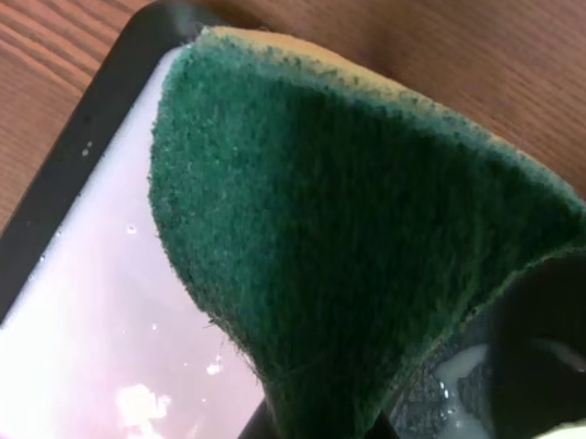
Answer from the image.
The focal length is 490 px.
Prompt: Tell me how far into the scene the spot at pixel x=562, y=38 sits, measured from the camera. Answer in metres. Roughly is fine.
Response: Roughly 0.28 metres.

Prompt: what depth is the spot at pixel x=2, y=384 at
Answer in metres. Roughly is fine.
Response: Roughly 0.26 metres.

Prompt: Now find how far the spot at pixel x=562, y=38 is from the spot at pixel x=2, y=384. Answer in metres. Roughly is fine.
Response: Roughly 0.37 metres.

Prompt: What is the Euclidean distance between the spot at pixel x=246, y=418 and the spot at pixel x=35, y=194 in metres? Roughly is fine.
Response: Roughly 0.16 metres.

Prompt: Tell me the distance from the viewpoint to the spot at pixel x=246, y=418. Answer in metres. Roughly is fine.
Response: Roughly 0.27 metres.

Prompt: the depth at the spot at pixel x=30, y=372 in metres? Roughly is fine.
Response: Roughly 0.26 metres.

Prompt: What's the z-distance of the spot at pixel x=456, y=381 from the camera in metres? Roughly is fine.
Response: Roughly 0.27 metres.

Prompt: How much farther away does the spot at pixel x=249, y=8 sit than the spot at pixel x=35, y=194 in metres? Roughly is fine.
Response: Roughly 0.04 metres.

